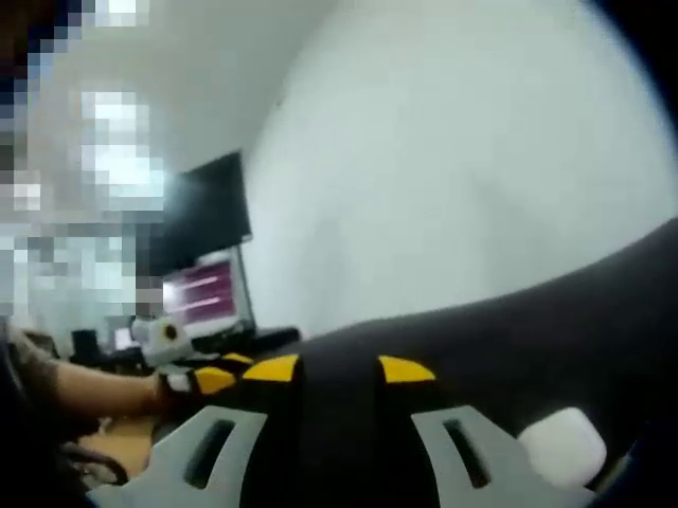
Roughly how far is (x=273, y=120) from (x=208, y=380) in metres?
1.623

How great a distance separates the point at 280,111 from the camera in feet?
4.131

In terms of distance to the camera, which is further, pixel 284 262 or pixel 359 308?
pixel 284 262

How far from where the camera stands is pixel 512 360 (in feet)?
0.492

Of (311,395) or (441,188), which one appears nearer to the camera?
(311,395)

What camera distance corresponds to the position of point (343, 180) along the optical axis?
2.802 feet

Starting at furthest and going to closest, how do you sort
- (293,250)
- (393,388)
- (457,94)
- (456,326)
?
(293,250), (457,94), (456,326), (393,388)

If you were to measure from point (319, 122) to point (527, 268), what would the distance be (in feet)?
3.329

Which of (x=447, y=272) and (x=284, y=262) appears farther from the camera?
(x=284, y=262)

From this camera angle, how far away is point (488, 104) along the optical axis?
366mm

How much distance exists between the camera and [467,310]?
434 mm

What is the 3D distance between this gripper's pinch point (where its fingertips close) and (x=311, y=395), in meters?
0.172

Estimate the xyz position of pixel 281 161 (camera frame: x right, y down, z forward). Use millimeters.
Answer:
(-350, -575, 1256)

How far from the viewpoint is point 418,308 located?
0.655 metres

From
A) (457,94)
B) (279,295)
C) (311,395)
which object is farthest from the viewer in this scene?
(279,295)

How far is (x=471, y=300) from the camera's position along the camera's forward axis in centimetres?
51.1

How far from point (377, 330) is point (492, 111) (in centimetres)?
65.0

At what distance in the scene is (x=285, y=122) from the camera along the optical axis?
119.9 cm

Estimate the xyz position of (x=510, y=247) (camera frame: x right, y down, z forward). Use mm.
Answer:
(401, -20, 414)

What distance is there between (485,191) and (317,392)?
542 mm

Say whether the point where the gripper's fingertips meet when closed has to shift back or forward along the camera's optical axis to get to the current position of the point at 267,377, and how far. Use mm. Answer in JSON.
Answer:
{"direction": "back", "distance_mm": 46}

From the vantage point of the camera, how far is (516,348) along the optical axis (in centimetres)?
16.5

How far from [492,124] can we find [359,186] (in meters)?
0.511

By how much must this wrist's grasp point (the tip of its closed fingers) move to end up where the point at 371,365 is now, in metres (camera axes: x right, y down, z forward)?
(0.038, 0.110, 0.179)

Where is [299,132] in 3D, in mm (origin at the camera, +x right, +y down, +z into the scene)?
(-214, -669, 1081)

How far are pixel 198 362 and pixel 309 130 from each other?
3.574ft

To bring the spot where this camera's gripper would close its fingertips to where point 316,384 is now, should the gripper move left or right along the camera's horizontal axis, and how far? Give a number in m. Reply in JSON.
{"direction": "left", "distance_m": 0.043}
